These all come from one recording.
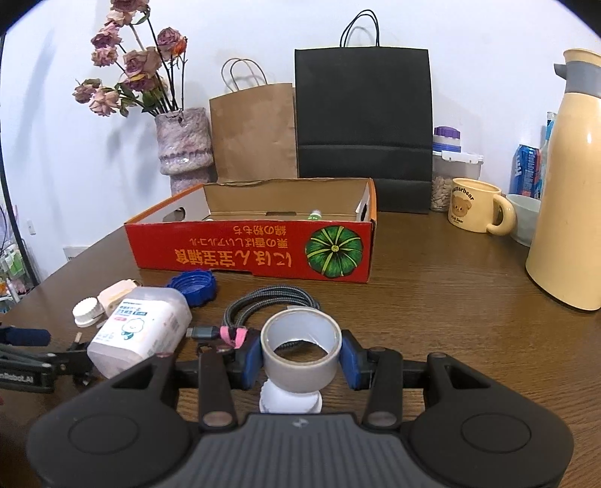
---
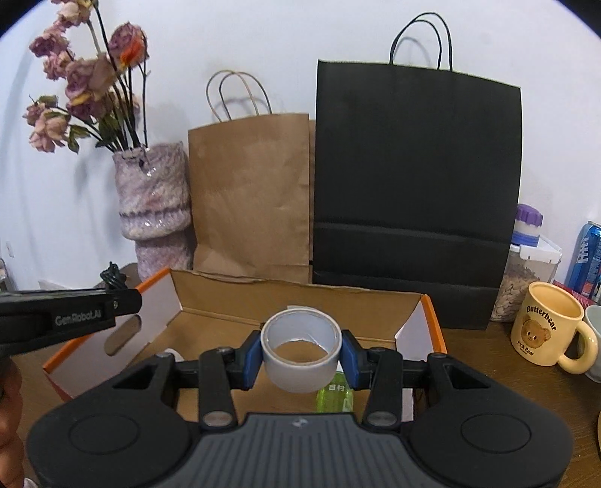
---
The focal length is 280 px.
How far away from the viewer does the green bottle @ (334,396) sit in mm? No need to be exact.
215

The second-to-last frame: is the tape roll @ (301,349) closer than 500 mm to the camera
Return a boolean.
True

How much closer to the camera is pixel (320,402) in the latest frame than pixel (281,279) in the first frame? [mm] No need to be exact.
99

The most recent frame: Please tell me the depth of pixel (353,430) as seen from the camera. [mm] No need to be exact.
52

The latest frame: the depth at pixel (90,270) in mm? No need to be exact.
654

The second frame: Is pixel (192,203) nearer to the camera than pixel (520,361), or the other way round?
pixel (520,361)

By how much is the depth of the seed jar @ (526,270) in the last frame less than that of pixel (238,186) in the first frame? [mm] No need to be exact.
218

